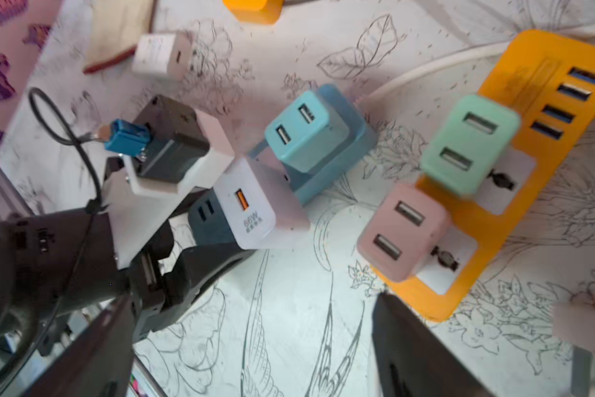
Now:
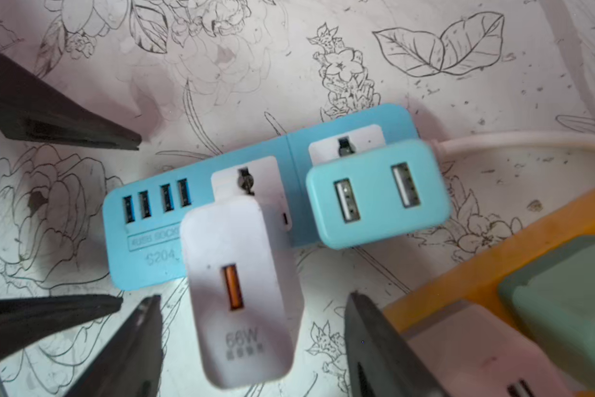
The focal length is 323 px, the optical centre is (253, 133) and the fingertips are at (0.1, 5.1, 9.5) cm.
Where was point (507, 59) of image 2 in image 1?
[402, 39]
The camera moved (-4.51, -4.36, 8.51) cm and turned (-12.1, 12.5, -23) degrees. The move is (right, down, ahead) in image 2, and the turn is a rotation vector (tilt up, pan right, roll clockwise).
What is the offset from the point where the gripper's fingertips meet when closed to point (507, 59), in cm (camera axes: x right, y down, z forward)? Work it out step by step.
Same point in image 1: (402, 39)
Lens distortion: small
Corrected for the turn = (402, 39) rotated by (12.1, -12.5, 23) degrees = (368, 26)
Parallax in x = 368 − 507 = -139 px
Pixels from centre = 368 − 253 = 115 px
Depth = (focal length × move right − pixels from centre × move ahead) / parallax = (323 × (-4.51) − 115 × 8.51) / (-139) = (-1456.73 − 978.65) / (-139) = -2435.38 / (-139) = 17.5 cm
Right of the camera ≈ 13.8 cm
Down from the camera ≈ -3.7 cm
Offset = (right, down, depth) − fingertips = (13.8, -3.7, 17.5) − (0.1, 5.1, 9.5) = (13.7, -8.8, 8.0) cm
Would closing now pinch that exact spot? no
